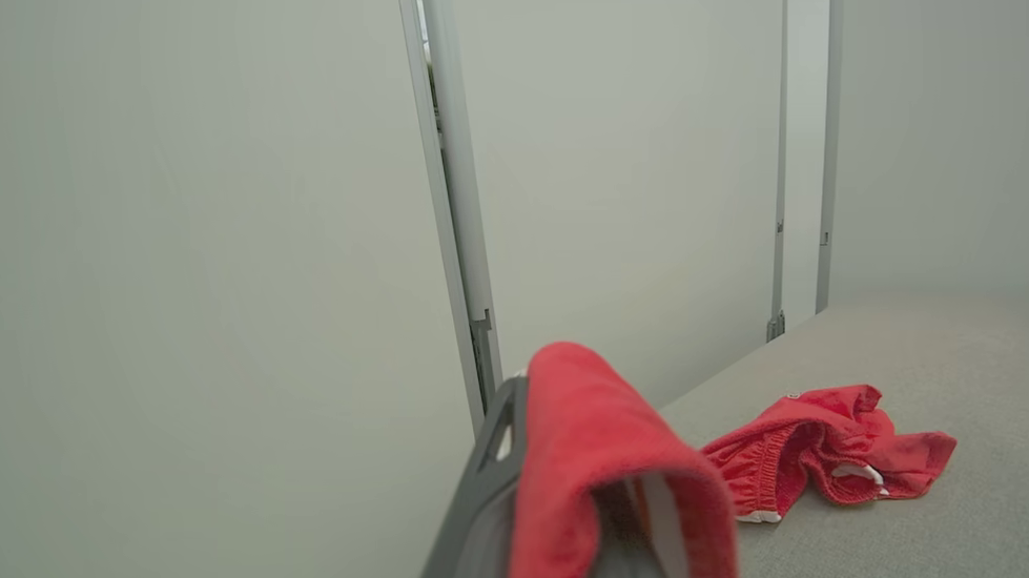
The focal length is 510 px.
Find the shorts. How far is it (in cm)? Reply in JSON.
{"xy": [827, 457], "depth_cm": 47.0}
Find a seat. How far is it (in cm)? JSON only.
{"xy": [1016, 498], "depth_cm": 44.9}
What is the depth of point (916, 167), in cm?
114.0
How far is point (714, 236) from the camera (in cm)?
120.8
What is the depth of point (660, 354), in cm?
115.6
